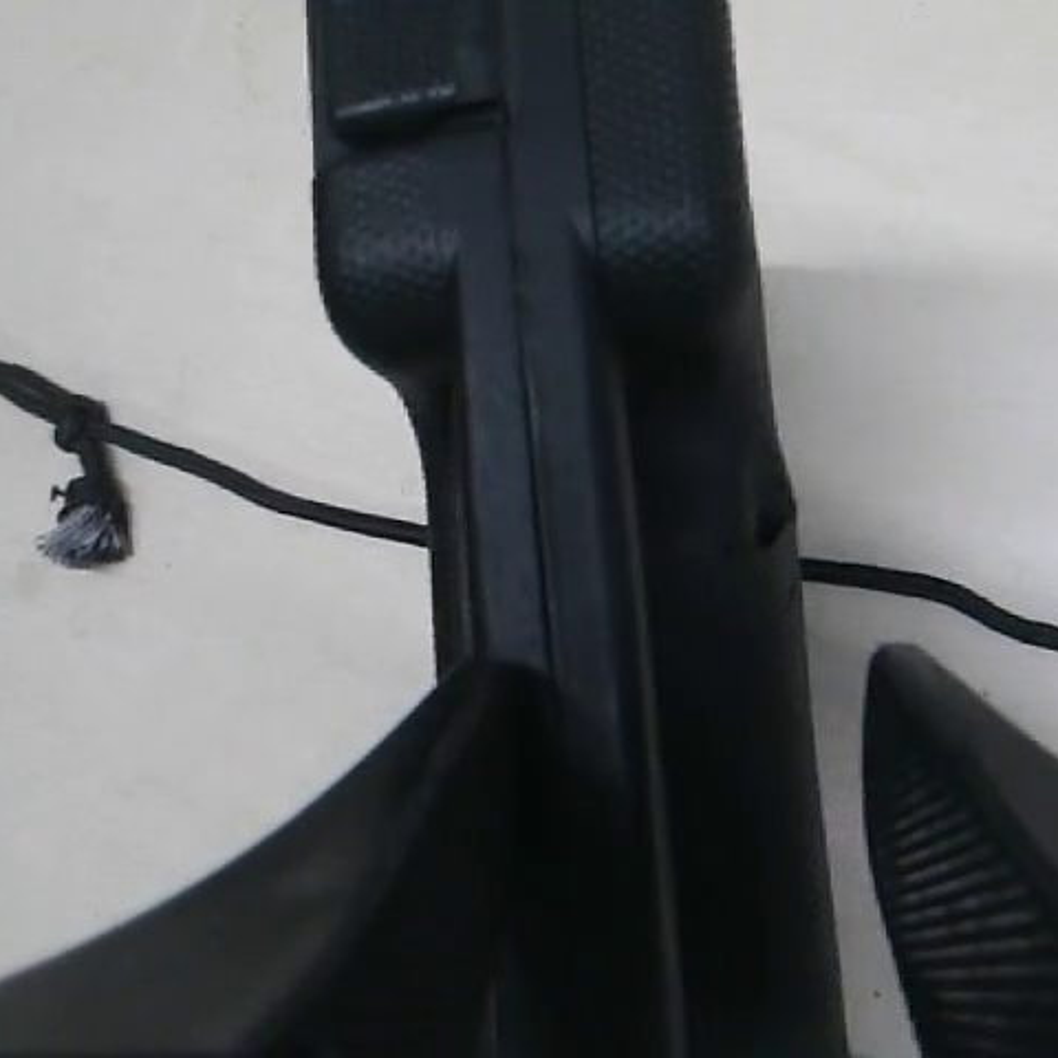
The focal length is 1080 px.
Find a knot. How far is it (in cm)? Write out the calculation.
Pixel: (82, 413)
Edges: (58, 447), (94, 402)
Size in pixels = √((94 - 58)² + (447 - 402)²) = 58 px
Physical size ≈ 2.1 cm
Depth = focal length · physical size / size in pixels = 1080 · 2.1 / 58 = 39.1 cm
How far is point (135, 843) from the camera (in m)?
0.390
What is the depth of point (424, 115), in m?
0.122
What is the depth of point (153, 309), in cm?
39.7
